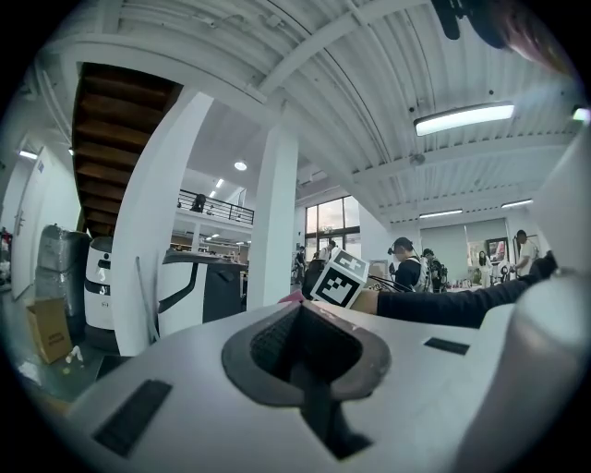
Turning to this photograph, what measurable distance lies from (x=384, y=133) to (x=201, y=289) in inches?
100.61

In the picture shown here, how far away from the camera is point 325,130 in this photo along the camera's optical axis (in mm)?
1493

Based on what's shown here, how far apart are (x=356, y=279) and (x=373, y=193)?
132.75 inches

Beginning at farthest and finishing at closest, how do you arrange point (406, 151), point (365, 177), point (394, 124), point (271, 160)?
1. point (365, 177)
2. point (406, 151)
3. point (394, 124)
4. point (271, 160)

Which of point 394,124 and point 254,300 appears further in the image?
point 394,124

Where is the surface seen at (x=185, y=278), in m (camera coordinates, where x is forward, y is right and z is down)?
(0.865, -0.857, 0.352)

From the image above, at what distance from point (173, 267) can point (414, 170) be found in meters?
3.175

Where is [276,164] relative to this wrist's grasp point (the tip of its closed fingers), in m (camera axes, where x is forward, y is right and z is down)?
(0.873, -0.167, -0.561)

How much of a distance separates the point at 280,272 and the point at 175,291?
2.711ft

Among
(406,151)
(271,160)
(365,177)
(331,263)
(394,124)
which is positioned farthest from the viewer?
(365,177)

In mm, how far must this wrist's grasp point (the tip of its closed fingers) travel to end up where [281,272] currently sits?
839

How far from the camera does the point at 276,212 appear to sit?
940 millimetres

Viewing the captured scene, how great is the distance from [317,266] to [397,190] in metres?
2.485

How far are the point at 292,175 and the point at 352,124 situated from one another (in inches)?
43.64

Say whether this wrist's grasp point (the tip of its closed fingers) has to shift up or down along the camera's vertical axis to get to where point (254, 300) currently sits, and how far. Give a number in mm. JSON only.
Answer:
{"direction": "down", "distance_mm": 418}

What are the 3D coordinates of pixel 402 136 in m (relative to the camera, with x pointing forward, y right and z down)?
(1.339, 1.350, -1.247)

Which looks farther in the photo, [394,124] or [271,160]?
[394,124]

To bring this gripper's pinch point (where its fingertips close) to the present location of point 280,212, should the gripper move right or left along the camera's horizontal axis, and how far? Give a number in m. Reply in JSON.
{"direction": "left", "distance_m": 0.130}

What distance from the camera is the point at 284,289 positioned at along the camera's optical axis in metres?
0.914

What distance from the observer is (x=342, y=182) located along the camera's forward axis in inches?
86.55

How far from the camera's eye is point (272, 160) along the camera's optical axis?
1.036m

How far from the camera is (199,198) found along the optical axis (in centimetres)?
545.8

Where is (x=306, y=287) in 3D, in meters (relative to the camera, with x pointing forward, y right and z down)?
(1.989, 0.124, 0.825)

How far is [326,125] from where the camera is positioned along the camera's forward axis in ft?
4.636

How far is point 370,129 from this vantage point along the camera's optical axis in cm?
137.3

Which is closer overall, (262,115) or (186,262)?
(186,262)

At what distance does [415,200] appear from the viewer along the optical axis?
295.5 centimetres
